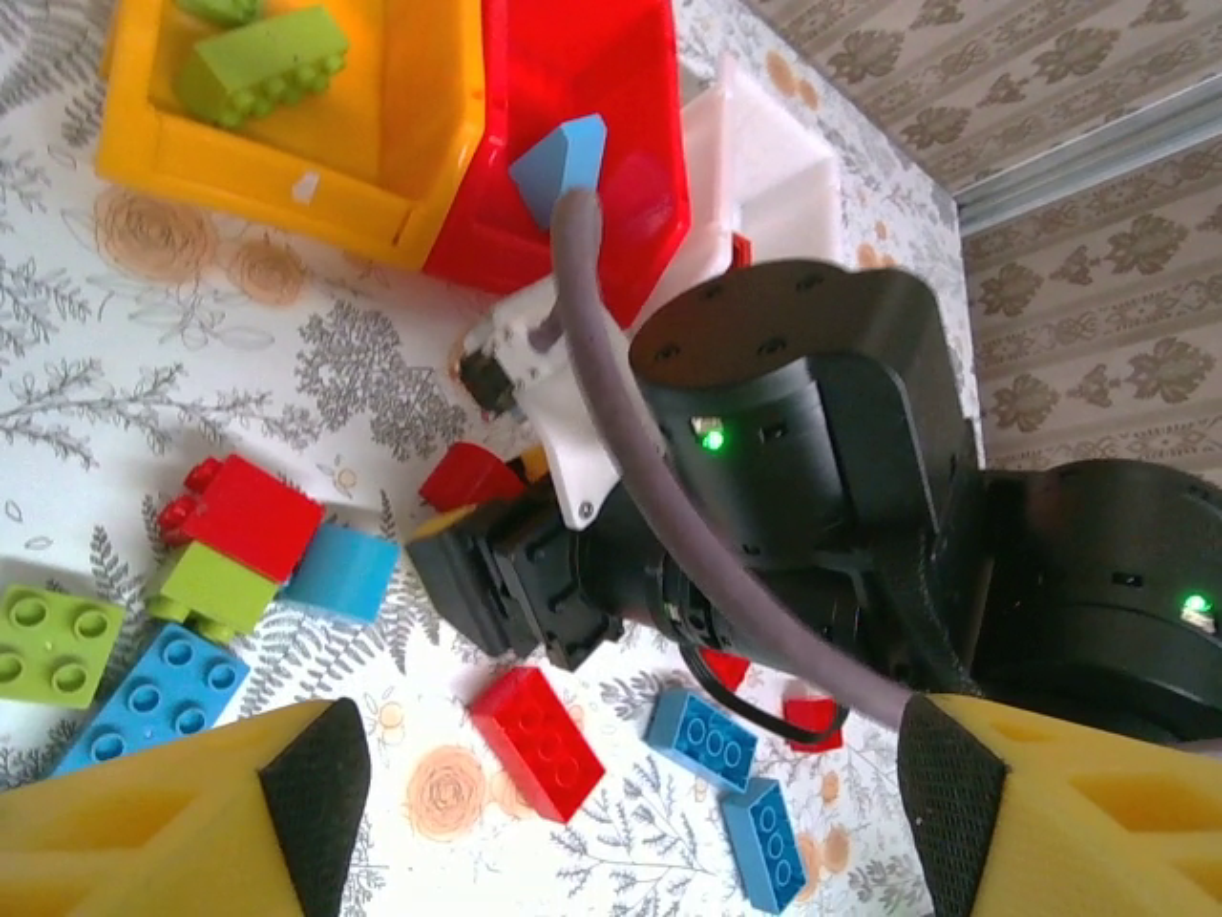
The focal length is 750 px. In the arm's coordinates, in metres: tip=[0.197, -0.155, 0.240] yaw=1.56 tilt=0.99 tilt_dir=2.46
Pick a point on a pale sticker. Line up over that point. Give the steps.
Pale sticker: at (308, 186)
Where the gripper would land: (188, 693)
Error right in the picture ≈ 0.011 m
Error up in the picture ≈ 0.183 m
Picture right, in the arm's axes = (cos(yaw), sin(yaw)) = (cos(1.56), sin(1.56)) = (0.011, 1.000)
Picture up, in the arm's axes = (-sin(yaw), cos(yaw)) = (-1.000, 0.011)
Move = error right × picture right + error up × picture up = 0.011 × (0.011, 1.000) + 0.183 × (-1.000, 0.011) = (-0.183, 0.013) m
Target = tip + move = (0.197, -0.155) + (-0.183, 0.013) = (0.014, -0.142) m
Distance to move = √((-0.183)² + 0.013²) = 0.183 m
Already lined up (within 0.02 m)? 0.183 ≥ 0.02, so no
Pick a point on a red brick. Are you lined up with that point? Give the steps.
Red brick: at (468, 476)
Where the gripper would land: (188, 693)
Error right in the picture ≈ 0.104 m
Error up in the picture ≈ 0.090 m
Picture right, in the arm's axes = (cos(yaw), sin(yaw)) = (cos(1.56), sin(1.56)) = (0.011, 1.000)
Picture up, in the arm's axes = (-sin(yaw), cos(yaw)) = (-1.000, 0.011)
Move = error right × picture right + error up × picture up = 0.104 × (0.011, 1.000) + 0.090 × (-1.000, 0.011) = (-0.089, 0.105) m
Target = tip + move = (0.197, -0.155) + (-0.089, 0.105) = (0.108, -0.050) m
Distance to move = √((-0.089)² + 0.105²) = 0.138 m
Lined up (within 0.02 m)? 0.138 ≥ 0.02, so no
